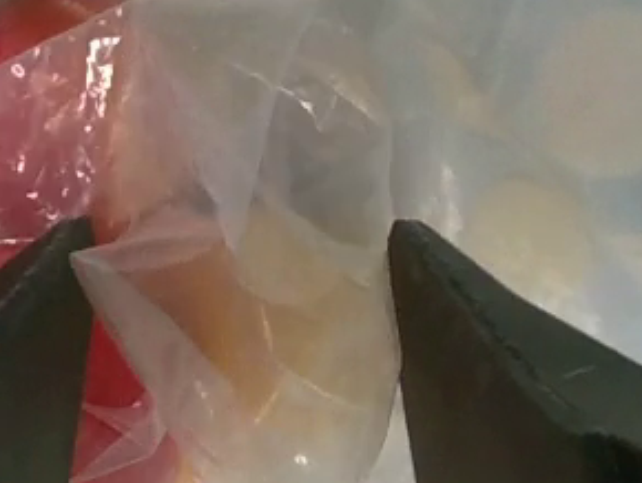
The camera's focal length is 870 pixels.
Operator: Distance from camera to the spot at pixel (412, 78): does it exceed 10 inches?
1) Yes
2) No
Robot: 2
Operator: Tell me the distance from the camera to the spot at pixel (423, 315).
1) 5.1 inches
2) 7.2 inches
Robot: 1
Operator: Tell me how far into the scene the spot at pixel (32, 313) sits, measured from the camera.
1) 14.1 inches
2) 7.9 inches
3) 4.4 inches
Robot: 3
Operator: Based on this photo, what's the distance between the spot at pixel (426, 49) and the spot at pixel (32, 313)?
1) 0.5 inches
2) 1.0 inches
3) 2.3 inches
4) 4.9 inches
Robot: 4
Operator: Am I right that the spot at pixel (483, 52) is closer to the camera than the spot at pixel (38, 419), or not?
1) Yes
2) No
Robot: 2
Operator: Camera distance of the spot at pixel (426, 49)?
1) 17.2 inches
2) 8.0 inches
Robot: 2
Operator: Checking: how far is the spot at pixel (483, 52) from the spot at pixel (423, 315)?
1) 7.4 inches
2) 3.6 inches
Robot: 2
Operator: Checking: how far is the spot at pixel (111, 224) from my camera right now?
1) 6.4 inches
2) 3.4 inches
3) 23.8 inches
4) 12.4 inches
Robot: 1
